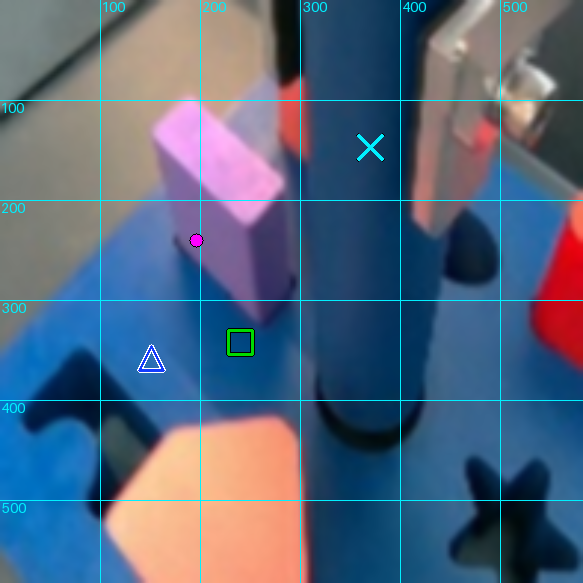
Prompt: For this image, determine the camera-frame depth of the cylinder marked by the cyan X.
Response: Around 0.136 m.

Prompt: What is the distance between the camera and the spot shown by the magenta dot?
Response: Around 0.262 m.

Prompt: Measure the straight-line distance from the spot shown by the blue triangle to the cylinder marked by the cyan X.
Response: Around 0.149 m.

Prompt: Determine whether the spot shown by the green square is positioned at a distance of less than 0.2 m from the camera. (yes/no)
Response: No.

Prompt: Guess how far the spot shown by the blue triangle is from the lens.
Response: Around 0.259 m.

